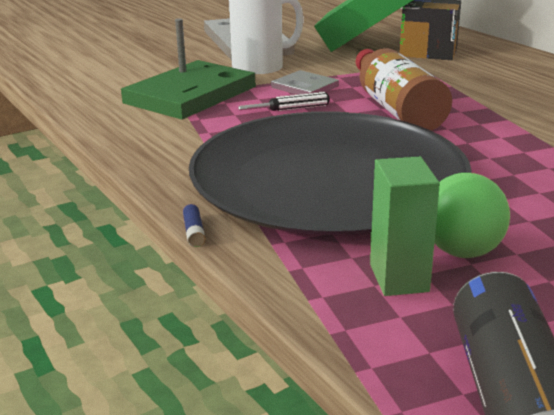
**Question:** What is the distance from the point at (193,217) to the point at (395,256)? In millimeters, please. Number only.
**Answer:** 185

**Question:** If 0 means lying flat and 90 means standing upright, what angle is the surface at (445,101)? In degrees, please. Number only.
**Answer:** 90

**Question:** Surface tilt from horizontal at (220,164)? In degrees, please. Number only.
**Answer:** 18

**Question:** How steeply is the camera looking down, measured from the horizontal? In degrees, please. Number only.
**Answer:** 28

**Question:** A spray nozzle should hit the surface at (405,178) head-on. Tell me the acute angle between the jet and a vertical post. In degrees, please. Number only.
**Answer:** 0

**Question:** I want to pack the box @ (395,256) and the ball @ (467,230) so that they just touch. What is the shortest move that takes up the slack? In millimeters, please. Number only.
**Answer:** 11

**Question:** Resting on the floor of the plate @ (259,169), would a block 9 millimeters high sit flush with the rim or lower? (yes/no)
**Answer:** yes

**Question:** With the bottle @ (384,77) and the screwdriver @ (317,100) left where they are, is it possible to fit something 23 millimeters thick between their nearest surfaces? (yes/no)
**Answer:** yes

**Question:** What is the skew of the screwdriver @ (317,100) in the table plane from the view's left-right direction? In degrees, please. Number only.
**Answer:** 15

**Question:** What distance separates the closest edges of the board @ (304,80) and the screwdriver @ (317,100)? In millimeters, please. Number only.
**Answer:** 20

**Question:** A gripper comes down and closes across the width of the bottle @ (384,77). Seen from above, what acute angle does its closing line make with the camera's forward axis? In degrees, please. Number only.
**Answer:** 74

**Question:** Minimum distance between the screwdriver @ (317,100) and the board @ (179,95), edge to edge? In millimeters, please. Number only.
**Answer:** 42

